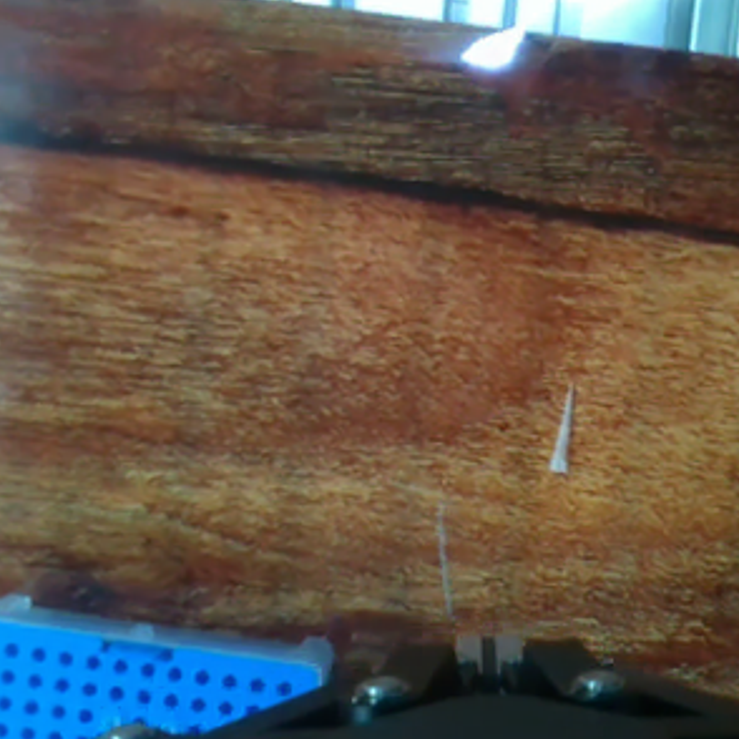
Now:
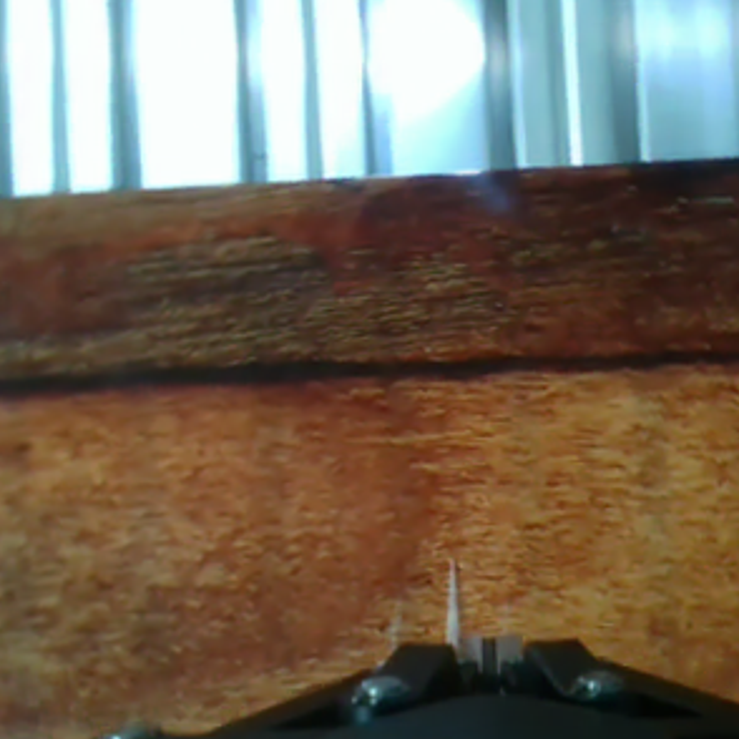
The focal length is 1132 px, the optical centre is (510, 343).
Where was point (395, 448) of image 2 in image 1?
[540, 279]
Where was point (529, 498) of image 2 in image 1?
[647, 344]
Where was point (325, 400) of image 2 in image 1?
[486, 225]
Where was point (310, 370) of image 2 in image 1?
[477, 197]
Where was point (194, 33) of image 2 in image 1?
out of view
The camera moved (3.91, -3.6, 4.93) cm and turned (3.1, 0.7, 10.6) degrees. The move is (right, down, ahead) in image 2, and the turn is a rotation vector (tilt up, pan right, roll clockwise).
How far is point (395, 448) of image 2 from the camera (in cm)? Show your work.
In image 1: (540, 279)
Lens distortion: small
With the camera's turn undone = (540, 279) rotated by (-3.1, -0.7, -10.6) degrees = (520, 337)
Disparity in x = 520 - 395 = 125 px
Pixels from centre = 520 - 510 = 10 px
Depth = (focal length × move right - pixels from centre × move ahead) / disparity = (1132 × 3.91 - 10 × 4.93) / 125 = (4426.12 - 49.3) / 125 = 4376.82 / 125 = 35.0 cm
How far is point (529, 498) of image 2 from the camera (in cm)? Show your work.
In image 1: (647, 344)
Lens distortion: small
With the camera's turn undone = (647, 344) rotated by (-3.1, -0.7, -10.6) degrees = (637, 381)
Disparity in y = 381 - 498 = -117 px
Pixels from centre = 381 - 343 = 38 px
Depth = (focal length × move down - pixels from centre × move ahead) / disparity = (1132 × (-3.6) - 38 × 4.93) / (-117) = (-4075.2 - 187.34) / (-117) = -4262.54 / (-117) = 36.4 cm
